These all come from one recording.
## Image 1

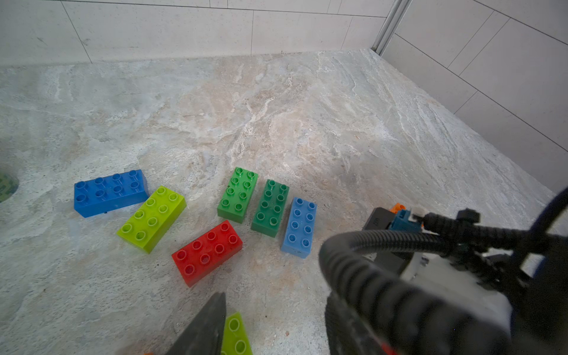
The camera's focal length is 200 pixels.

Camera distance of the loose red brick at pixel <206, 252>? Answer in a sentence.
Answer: The distance from the camera to the loose red brick at pixel <206, 252> is 0.197 metres.
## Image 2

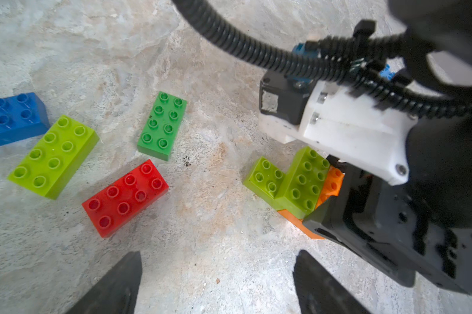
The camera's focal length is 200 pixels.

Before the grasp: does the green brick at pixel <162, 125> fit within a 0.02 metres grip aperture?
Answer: No.
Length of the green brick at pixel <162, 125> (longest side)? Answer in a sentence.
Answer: Based on the photo, the length of the green brick at pixel <162, 125> is estimated at 0.065 metres.
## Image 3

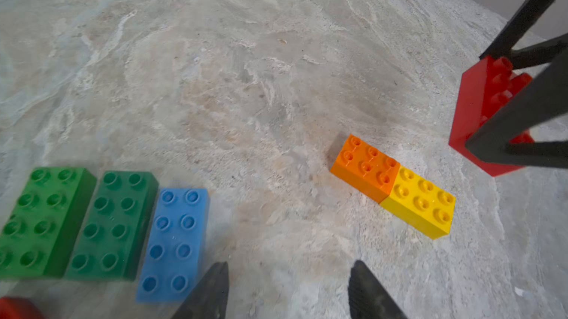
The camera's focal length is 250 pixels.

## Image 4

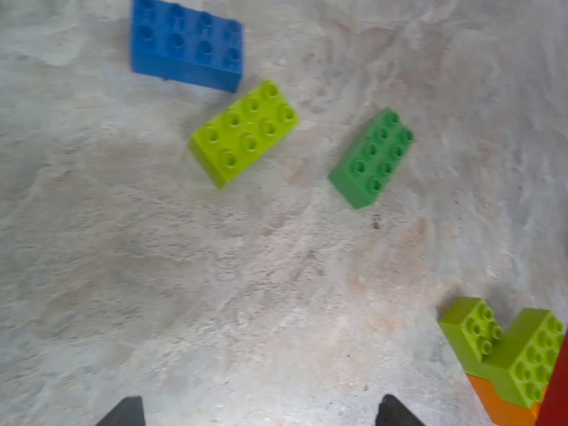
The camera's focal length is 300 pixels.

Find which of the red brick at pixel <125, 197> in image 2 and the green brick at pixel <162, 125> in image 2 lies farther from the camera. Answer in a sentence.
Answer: Between the green brick at pixel <162, 125> in image 2 and the red brick at pixel <125, 197> in image 2, the one that lies farther from the camera is the green brick.
